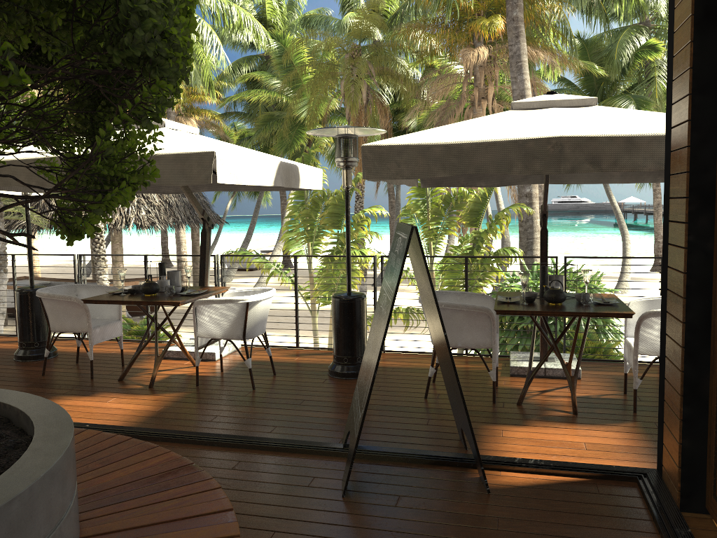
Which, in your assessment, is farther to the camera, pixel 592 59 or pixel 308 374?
pixel 592 59

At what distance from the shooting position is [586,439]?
3931 mm

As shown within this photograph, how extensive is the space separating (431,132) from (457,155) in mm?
373

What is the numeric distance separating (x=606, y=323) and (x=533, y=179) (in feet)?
17.0

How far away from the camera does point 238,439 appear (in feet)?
12.9

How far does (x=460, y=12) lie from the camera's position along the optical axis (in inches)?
737

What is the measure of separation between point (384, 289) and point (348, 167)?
1989mm

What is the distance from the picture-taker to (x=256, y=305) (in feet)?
16.8

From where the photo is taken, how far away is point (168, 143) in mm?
4490

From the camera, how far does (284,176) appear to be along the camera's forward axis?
5343 mm

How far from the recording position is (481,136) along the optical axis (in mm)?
3781

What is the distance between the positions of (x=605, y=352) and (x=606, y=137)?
6.74 meters

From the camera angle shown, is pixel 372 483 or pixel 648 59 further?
pixel 648 59

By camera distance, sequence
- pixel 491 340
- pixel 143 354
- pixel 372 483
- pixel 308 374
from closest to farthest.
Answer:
pixel 372 483
pixel 491 340
pixel 308 374
pixel 143 354

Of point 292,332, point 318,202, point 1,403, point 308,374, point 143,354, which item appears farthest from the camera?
point 292,332

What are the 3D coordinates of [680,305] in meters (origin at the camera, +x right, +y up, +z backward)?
(1.54, -0.23, -2.96)

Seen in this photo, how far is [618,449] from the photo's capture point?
12.4 feet

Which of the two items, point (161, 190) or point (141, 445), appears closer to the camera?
point (141, 445)

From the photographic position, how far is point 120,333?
5874 mm

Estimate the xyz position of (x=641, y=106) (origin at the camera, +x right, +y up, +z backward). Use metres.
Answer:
(12.49, 6.67, -27.45)

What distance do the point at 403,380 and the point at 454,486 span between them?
6.65ft

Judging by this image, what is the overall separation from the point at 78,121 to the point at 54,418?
3.47 feet

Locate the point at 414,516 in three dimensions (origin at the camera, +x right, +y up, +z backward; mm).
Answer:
(268, -1251, -2994)
